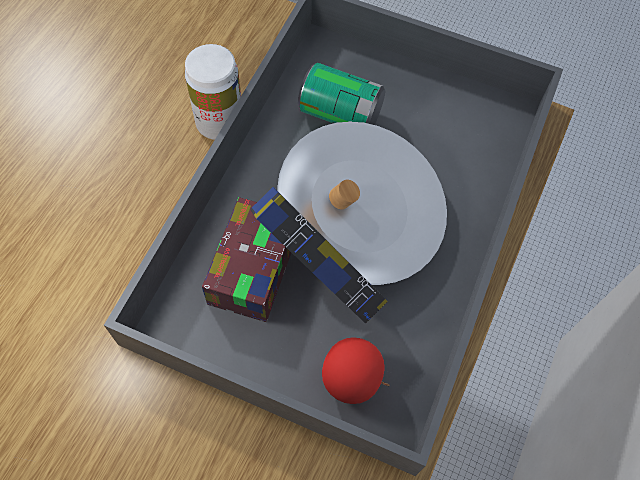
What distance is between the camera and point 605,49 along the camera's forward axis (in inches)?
86.22

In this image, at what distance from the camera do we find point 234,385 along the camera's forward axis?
0.814m

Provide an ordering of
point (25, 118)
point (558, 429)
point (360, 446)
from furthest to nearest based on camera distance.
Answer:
point (558, 429) → point (25, 118) → point (360, 446)

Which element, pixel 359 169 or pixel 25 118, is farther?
pixel 25 118

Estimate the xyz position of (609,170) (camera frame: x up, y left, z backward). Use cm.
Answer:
(19.6, -81.7, -199.2)

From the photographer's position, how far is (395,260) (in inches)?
36.38

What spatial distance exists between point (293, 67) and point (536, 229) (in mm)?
1047

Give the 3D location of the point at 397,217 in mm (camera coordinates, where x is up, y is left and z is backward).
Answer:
(30, -105, -957)

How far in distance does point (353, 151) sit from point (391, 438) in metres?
0.383

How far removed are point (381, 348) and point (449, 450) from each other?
0.847 m

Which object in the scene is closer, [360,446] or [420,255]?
[360,446]

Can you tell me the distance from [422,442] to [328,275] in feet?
0.713

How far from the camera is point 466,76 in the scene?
1095mm

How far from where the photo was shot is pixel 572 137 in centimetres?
203.9

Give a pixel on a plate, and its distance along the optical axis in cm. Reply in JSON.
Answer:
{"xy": [385, 205], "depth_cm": 95.9}

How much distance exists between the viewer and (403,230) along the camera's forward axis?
3.123ft

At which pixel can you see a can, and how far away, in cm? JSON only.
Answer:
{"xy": [339, 96], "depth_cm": 98.8}

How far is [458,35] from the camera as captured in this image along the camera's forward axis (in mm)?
1039

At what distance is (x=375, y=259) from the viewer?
921 millimetres
